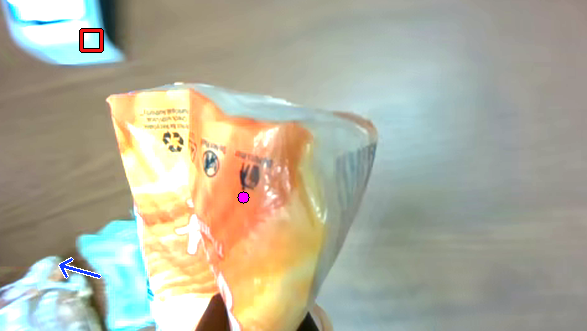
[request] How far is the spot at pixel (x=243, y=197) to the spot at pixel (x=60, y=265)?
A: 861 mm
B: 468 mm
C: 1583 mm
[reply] B: 468 mm
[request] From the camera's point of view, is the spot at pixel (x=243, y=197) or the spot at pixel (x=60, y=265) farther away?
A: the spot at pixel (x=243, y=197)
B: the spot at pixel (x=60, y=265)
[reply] B: the spot at pixel (x=60, y=265)
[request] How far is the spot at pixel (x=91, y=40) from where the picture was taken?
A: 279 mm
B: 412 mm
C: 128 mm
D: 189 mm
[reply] B: 412 mm
